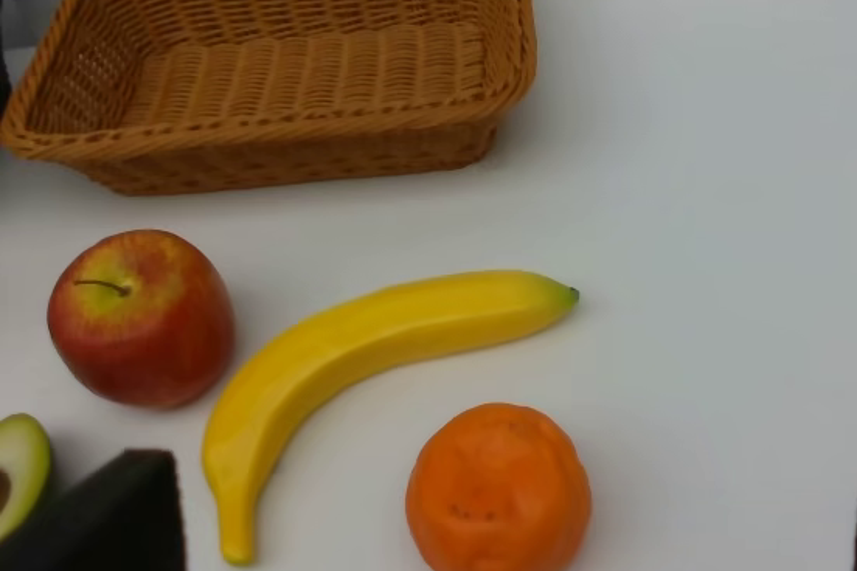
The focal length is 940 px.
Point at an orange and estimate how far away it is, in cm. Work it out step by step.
Position in the image: (497, 500)
Edge pixels: (415, 542), (579, 460)
Apparent size = √((579 − 415)² + (542 − 460)²) = 183 px
Physical size ≈ 7.1 cm
Depth = focal length × physical size ÷ apparent size = 940 × 7.1 ÷ 183 = 36.5 cm
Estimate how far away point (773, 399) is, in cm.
43.7
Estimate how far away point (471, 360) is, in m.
0.467
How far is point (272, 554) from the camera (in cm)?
40.9
